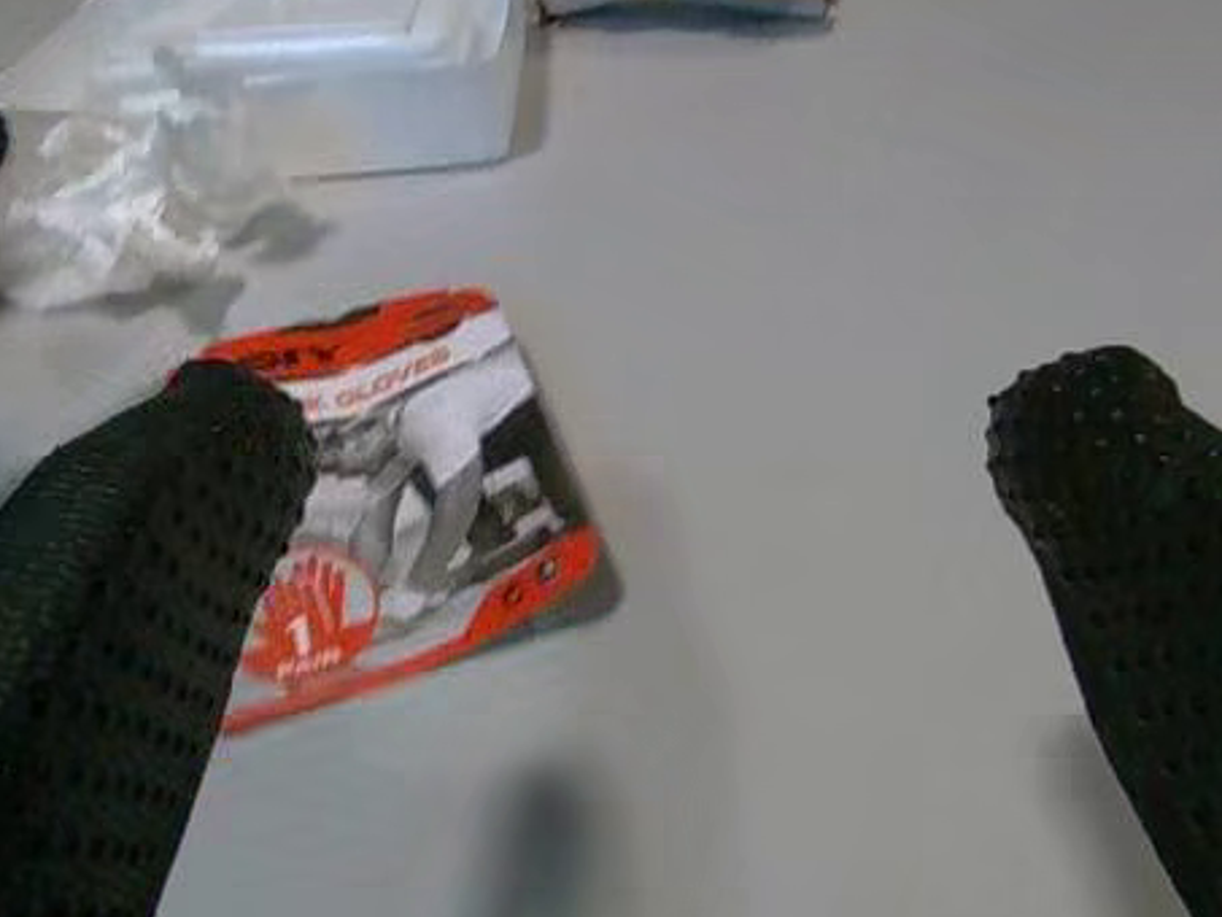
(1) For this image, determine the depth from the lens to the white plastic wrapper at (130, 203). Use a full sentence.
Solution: The depth of the white plastic wrapper at (130, 203) is 0.27 metres.
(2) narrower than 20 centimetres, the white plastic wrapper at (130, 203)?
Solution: yes
